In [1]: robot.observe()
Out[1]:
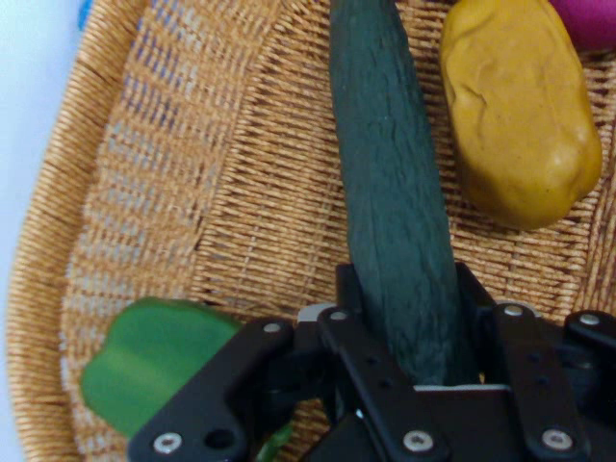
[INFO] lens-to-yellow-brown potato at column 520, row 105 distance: 204 millimeters
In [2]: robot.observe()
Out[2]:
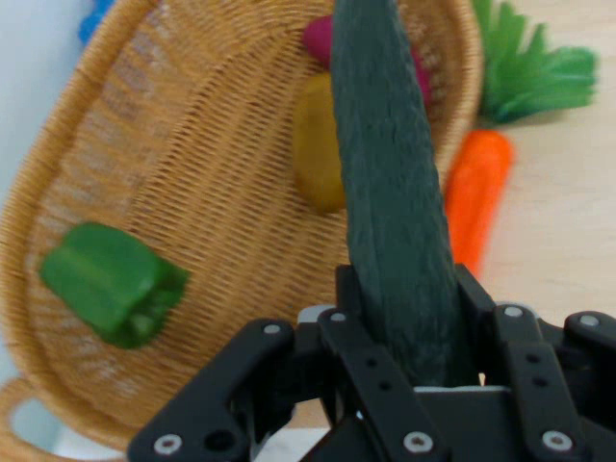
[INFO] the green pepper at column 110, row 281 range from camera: 357 millimeters
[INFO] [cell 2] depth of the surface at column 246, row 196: 423 millimeters
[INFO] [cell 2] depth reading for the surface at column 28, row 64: 555 millimeters
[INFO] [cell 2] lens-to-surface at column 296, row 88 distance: 438 millimeters
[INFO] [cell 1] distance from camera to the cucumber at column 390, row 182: 179 millimeters
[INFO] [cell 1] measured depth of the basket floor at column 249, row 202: 293 millimeters
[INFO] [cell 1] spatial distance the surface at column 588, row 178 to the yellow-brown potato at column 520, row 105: 34 millimeters
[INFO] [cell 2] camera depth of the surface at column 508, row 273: 371 millimeters
